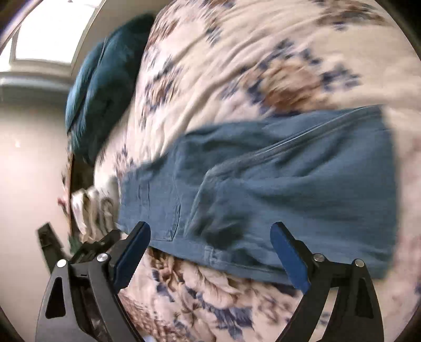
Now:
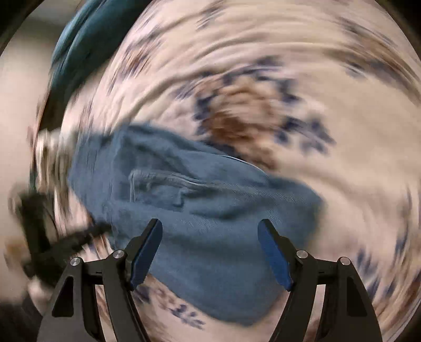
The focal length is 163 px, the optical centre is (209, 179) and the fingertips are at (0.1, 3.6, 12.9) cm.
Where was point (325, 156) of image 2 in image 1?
[361, 86]
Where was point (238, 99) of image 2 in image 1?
[280, 76]
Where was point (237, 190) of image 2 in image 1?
[331, 125]
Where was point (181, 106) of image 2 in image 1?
[233, 100]
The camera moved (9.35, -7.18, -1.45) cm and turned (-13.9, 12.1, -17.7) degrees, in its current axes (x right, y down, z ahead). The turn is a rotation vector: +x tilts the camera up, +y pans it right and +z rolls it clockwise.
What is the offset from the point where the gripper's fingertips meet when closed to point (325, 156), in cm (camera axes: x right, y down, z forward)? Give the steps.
Match in image 1: (361, 86)
Lens distortion: too large to triangulate
Estimated depth ≈ 16.0 cm
Right of the camera ≈ 14.2 cm
Down from the camera ≈ -2.8 cm
Offset = (right, down, depth) − fingertips = (14.2, -2.8, 16.0) − (0.1, 3.6, 12.9) = (14.1, -6.4, 3.1) cm
Between the fingers? no
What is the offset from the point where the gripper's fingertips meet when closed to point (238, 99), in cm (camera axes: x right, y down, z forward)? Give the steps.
Match in image 1: (280, 76)
Lens distortion: too large to triangulate
Estimated depth ≈ 21.7 cm
Right of the camera ≈ 4.4 cm
Down from the camera ≈ -11.9 cm
Offset = (right, down, depth) − fingertips = (4.4, -11.9, 21.7) − (0.1, 3.6, 12.9) = (4.3, -15.5, 8.8) cm
Between the fingers? no
